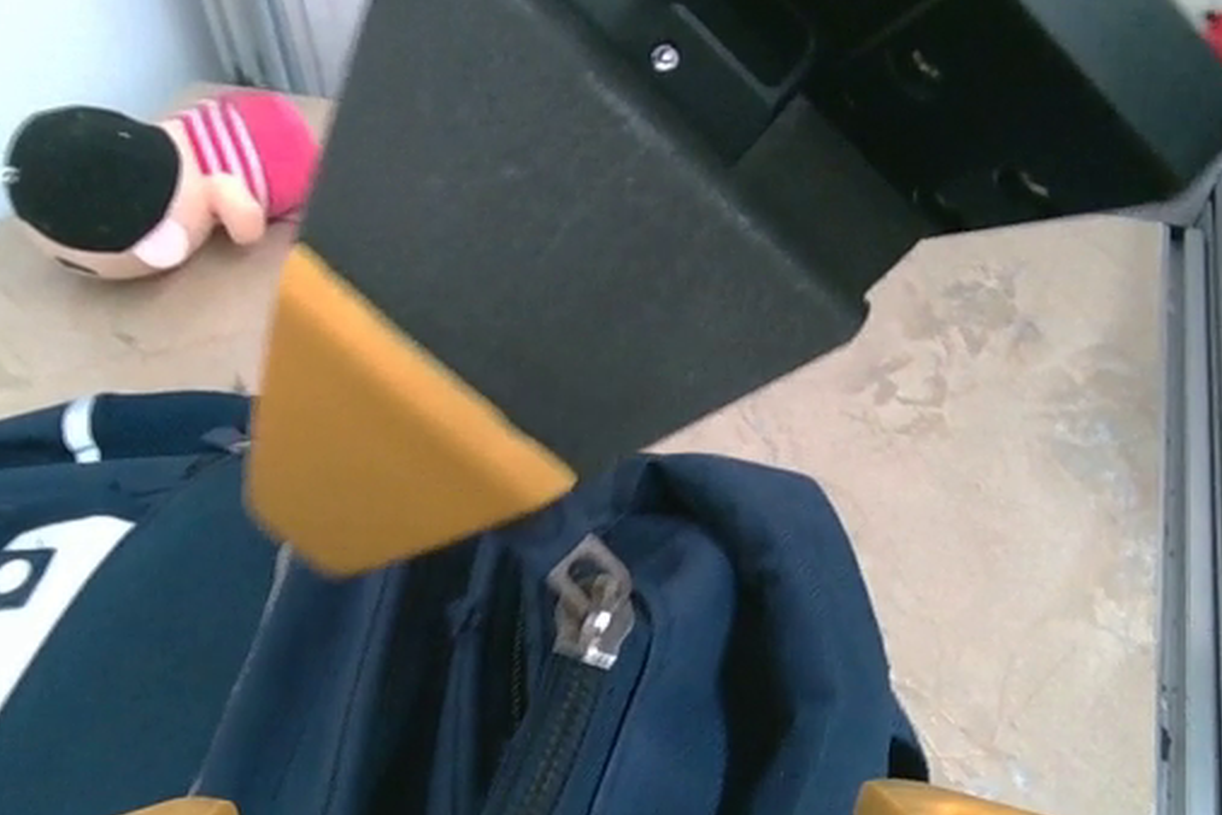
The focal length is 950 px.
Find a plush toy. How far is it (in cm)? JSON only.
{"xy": [119, 196], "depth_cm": 50.8}
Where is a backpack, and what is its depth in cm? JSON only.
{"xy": [13, 613], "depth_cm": 31.7}
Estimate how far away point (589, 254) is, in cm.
8.1
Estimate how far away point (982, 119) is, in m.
0.070
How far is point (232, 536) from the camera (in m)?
0.320
